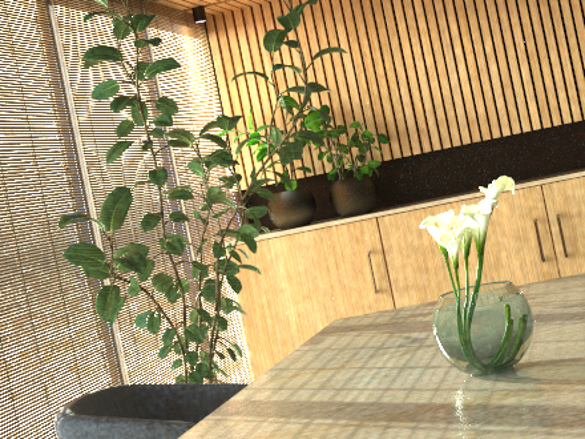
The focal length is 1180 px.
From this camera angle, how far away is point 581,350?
3397mm

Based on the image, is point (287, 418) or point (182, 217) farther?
point (182, 217)

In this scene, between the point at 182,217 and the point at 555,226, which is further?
the point at 555,226

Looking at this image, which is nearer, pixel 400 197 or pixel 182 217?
pixel 182 217

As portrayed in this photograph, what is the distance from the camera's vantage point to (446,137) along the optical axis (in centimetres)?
915

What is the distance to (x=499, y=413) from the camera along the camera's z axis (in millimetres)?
2841

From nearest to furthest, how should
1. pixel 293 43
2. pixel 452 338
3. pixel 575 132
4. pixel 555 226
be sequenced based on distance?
pixel 452 338
pixel 293 43
pixel 555 226
pixel 575 132

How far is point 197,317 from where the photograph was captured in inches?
297

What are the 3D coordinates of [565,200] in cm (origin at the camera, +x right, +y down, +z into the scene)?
(197, -13, 836)

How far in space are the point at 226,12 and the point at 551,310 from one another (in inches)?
227

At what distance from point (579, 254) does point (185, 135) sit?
2920mm

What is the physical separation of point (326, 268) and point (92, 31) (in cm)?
259

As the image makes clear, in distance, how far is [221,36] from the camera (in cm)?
953

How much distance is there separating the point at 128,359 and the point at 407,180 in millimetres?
3290

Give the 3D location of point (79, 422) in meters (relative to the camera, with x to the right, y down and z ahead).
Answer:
(-0.75, 0.72, 4.37)

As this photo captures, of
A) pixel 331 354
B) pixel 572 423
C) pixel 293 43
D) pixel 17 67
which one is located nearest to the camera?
pixel 572 423

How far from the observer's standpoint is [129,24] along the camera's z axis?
6.32 meters

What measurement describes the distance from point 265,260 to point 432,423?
239 inches

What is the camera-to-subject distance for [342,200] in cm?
890

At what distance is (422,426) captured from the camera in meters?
2.89

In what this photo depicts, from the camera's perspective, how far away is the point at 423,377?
140 inches

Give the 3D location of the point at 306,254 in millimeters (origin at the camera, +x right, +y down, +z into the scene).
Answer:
(109, 260, 8863)

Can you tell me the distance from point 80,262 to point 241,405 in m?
2.73
